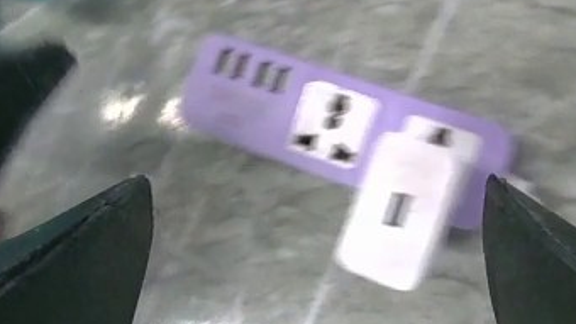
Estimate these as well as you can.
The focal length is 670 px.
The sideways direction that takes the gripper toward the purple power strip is left.
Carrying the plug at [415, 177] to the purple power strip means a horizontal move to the left in the frame.
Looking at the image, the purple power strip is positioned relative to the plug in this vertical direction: up.
